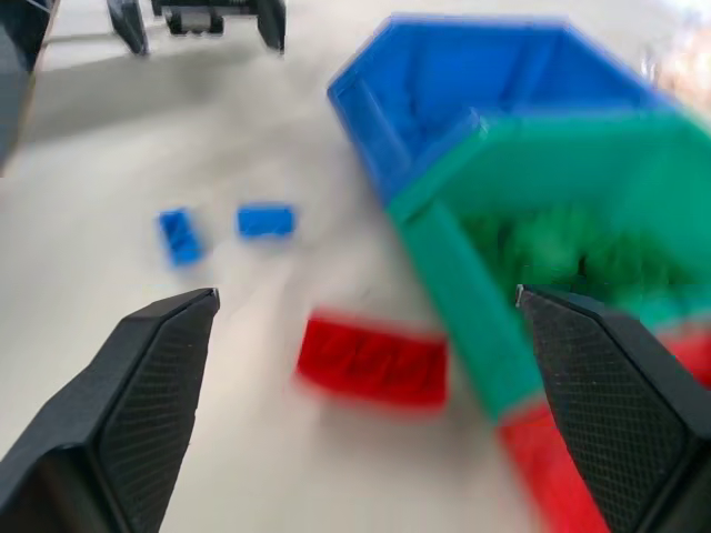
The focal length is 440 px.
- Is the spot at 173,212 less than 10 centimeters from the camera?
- no
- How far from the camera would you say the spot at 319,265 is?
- 24.3 centimeters
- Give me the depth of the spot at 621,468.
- 6.6 centimeters
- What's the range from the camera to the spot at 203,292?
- 9.1 centimeters
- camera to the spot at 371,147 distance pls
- 26.5 centimeters
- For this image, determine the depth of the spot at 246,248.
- 24.4 centimeters
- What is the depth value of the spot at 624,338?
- 7.0 centimeters
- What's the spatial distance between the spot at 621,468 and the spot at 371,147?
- 22.6 centimeters
